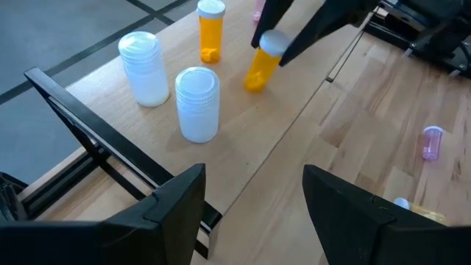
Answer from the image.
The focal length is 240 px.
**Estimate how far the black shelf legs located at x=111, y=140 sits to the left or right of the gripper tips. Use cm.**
left by 10.0 centimeters

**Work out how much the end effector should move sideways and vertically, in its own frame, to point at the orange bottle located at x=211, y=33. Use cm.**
left by 3.6 centimeters; up by 6.9 centimeters

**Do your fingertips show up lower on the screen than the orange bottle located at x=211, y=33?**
yes

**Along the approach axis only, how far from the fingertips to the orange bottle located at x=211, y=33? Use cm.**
16.2 centimeters

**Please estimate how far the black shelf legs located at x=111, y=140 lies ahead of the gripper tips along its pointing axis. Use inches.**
2.4 inches

